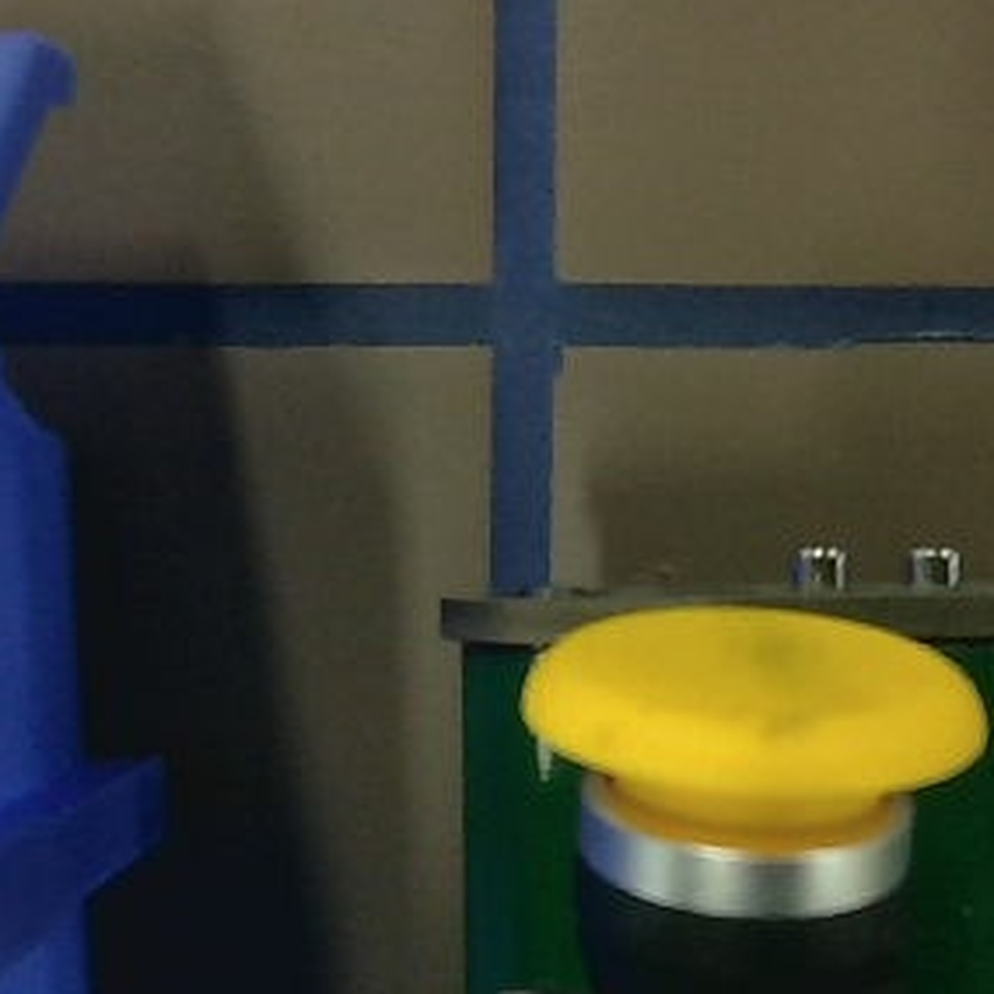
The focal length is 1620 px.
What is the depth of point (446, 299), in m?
0.257
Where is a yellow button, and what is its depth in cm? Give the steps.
Pixel: (740, 722)
Edge pixels: (522, 713), (983, 738)
Span in pixels = √((983 - 522)² + (738 - 713)²) = 462 px
True span ≈ 4.2 cm
Distance from the camera = focal length × true span / span in pixels = 1620 × 4.2 / 462 = 14.7 cm
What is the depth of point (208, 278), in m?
0.257
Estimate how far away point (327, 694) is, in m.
0.260
